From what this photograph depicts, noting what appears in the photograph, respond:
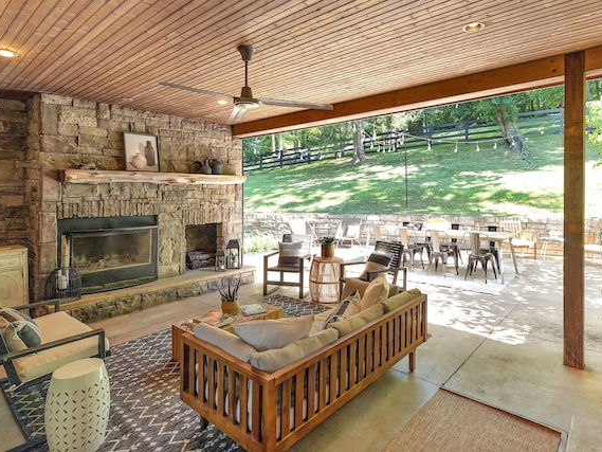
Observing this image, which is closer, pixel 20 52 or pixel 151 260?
pixel 20 52

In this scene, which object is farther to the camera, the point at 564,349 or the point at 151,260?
the point at 151,260

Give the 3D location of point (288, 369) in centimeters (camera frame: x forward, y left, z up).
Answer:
(190, 7, -76)

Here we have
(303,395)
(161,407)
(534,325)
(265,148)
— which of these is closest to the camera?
(303,395)

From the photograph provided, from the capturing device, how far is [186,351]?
2362 millimetres

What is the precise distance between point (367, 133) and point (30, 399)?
16395 mm

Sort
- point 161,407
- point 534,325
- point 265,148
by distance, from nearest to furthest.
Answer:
point 161,407 < point 534,325 < point 265,148

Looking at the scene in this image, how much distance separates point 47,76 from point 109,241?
2268mm

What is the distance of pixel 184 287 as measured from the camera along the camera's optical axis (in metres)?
5.46

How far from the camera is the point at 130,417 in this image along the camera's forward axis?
2522mm

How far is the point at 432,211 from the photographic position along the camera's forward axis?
11.5 meters

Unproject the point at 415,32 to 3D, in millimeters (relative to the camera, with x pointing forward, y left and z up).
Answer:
(2789, -879, 1493)

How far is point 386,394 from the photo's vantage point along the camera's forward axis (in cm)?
284

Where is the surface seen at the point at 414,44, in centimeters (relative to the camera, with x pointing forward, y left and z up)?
(303, -95, 151)

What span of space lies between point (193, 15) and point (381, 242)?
388 centimetres

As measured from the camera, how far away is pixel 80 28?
2621 millimetres

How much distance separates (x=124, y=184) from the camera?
5.10m

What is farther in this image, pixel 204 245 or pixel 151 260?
pixel 204 245

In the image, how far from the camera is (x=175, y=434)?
2354mm

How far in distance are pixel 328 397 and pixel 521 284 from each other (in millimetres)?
5380

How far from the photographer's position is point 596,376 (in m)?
3.13

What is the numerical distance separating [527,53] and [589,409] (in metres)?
2.95

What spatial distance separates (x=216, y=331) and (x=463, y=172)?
13.7 metres
